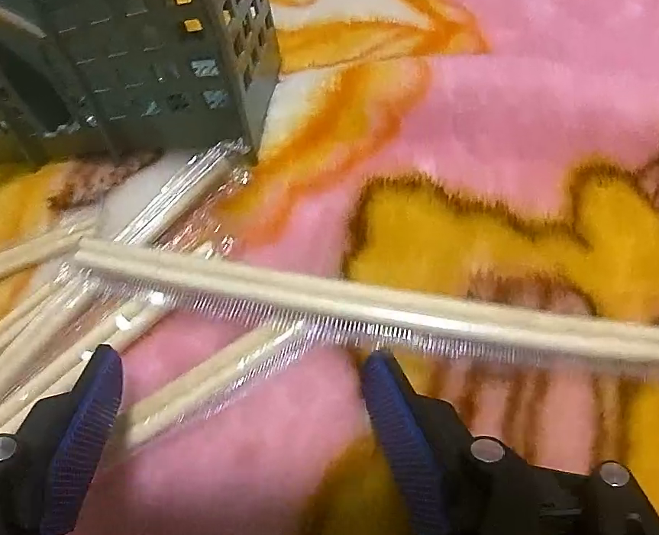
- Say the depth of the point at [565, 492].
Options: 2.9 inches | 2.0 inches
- 2.9 inches
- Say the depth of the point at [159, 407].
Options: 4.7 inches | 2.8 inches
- 4.7 inches
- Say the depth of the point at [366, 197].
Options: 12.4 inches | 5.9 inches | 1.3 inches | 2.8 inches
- 5.9 inches
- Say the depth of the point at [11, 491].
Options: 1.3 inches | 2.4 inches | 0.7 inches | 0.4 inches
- 2.4 inches
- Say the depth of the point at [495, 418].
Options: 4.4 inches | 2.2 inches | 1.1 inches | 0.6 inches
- 4.4 inches
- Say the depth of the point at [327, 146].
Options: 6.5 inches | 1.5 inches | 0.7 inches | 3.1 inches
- 6.5 inches
